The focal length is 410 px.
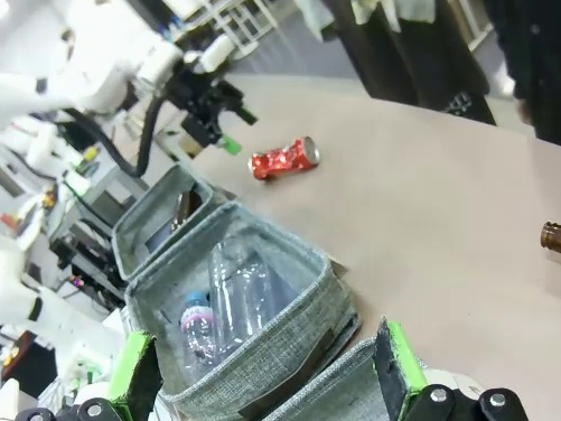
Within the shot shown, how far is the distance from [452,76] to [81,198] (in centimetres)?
181.9

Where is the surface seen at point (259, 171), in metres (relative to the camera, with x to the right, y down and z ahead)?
(-0.038, -0.071, 0.743)

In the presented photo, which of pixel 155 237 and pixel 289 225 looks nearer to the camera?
pixel 289 225

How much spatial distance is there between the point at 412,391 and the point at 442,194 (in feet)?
1.42

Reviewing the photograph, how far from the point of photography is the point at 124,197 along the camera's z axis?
2370 millimetres

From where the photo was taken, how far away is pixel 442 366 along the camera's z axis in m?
0.35

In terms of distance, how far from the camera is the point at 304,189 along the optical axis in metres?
0.68

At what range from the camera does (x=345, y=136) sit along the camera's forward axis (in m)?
0.72

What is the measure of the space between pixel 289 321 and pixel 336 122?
1.609 feet

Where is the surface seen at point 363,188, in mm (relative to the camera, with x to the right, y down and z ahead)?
(122, -33, 591)

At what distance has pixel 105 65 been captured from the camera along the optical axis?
586 mm

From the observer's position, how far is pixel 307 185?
2.237 ft

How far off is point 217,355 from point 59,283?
227.4cm

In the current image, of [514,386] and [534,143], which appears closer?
[514,386]

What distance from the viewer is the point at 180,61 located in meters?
0.61

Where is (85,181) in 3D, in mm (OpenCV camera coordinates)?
(-1091, -175, 2111)

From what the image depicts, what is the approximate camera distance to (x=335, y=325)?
0.41m

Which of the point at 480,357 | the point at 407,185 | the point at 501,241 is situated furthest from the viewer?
the point at 407,185

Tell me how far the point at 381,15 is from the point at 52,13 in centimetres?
426.3

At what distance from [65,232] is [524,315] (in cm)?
217.4

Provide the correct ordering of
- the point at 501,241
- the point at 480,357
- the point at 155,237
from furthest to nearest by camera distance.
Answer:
the point at 155,237 → the point at 501,241 → the point at 480,357

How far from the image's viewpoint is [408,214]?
50.9cm
